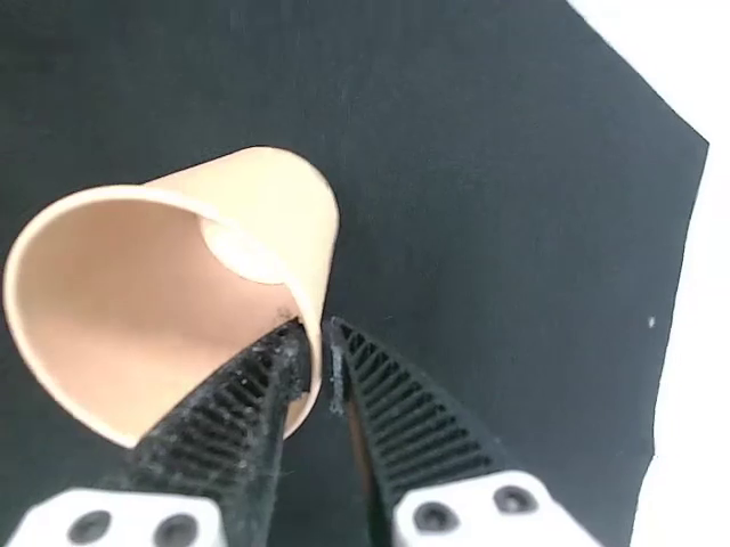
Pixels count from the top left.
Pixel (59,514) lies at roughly 7 centimetres from the camera.
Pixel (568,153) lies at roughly 34 centimetres from the camera.
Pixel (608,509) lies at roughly 37 centimetres from the camera.
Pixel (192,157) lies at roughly 23 centimetres from the camera.
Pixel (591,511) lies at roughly 36 centimetres from the camera.
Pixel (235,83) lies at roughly 24 centimetres from the camera.
